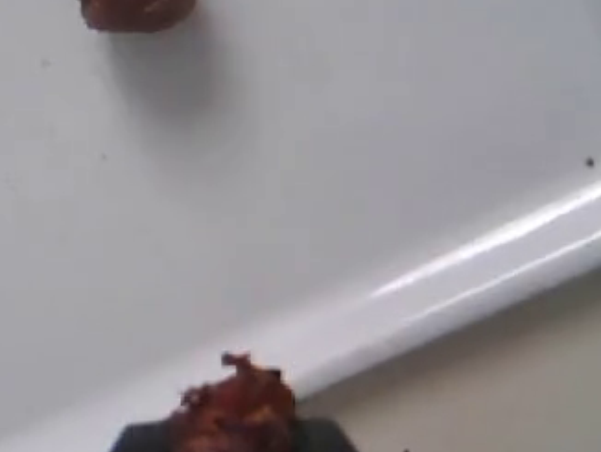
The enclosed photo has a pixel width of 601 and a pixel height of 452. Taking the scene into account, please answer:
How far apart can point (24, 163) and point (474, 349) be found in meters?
0.12

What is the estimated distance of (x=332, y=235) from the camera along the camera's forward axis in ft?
0.70

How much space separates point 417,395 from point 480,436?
0.060 feet

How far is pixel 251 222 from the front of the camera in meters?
0.21

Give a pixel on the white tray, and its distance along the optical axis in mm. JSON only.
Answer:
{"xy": [517, 240], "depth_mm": 211}

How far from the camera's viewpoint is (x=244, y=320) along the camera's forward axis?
0.713ft

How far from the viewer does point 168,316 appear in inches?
8.54

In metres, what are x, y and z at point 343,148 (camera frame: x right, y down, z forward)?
(0.010, -0.018, 0.208)

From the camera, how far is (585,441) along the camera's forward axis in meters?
0.23

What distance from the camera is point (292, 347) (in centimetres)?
21.6

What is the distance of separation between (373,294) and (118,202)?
2.50 inches

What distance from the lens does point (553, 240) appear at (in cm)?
20.9

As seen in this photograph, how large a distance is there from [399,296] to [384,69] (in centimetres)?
5.2

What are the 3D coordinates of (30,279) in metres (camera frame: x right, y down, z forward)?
(-0.065, 0.013, 0.215)

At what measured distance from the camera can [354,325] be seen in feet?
0.70
